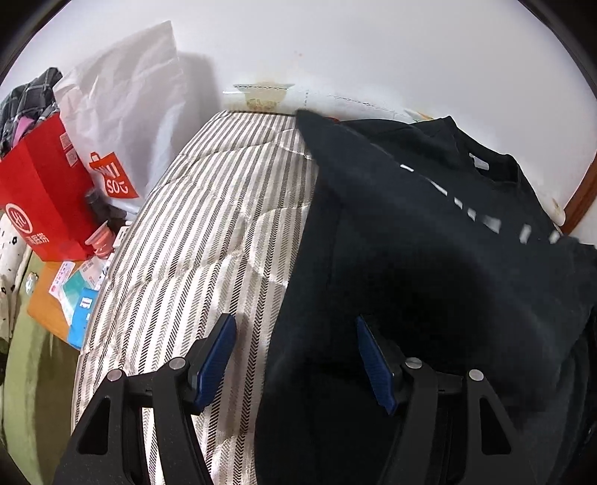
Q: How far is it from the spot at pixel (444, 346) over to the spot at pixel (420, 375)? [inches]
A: 2.1 inches
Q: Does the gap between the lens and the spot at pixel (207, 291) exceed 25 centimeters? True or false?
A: false
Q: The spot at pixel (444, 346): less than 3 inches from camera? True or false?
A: false
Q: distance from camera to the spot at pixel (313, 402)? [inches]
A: 3.4 inches
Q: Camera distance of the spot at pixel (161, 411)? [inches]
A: 1.9 inches
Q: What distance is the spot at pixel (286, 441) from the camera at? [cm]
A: 7.5 centimeters
